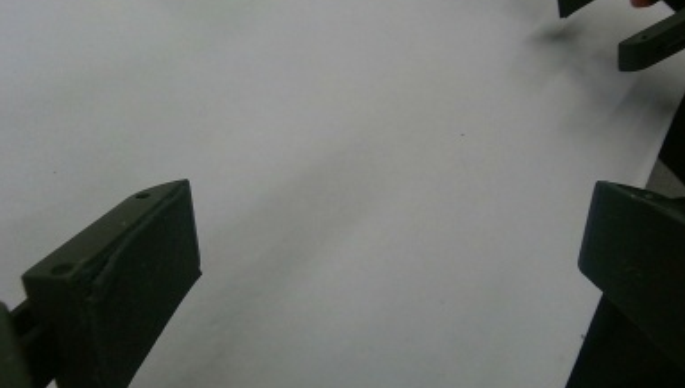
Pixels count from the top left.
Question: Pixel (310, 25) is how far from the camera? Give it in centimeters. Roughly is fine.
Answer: Around 22 centimeters.

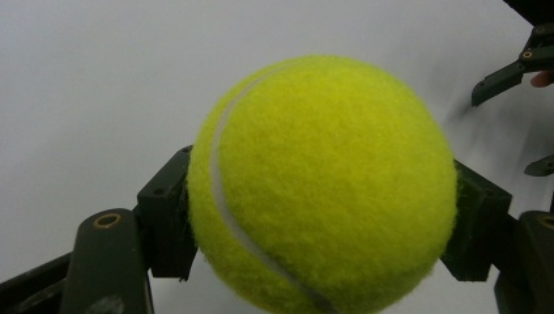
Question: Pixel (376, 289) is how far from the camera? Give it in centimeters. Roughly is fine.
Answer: Around 4 centimeters.

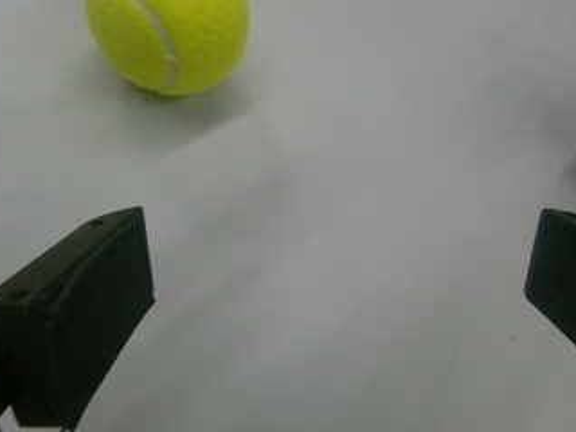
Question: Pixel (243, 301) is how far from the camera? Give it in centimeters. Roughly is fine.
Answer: Around 16 centimeters.

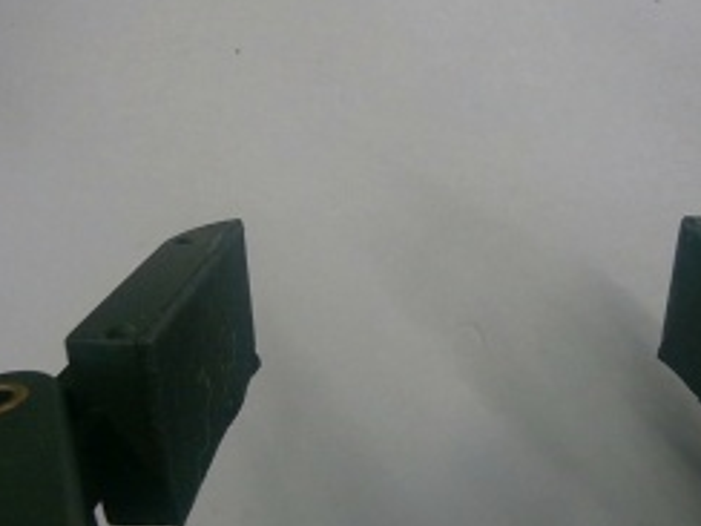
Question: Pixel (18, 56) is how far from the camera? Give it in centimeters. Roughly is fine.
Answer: Around 22 centimeters.

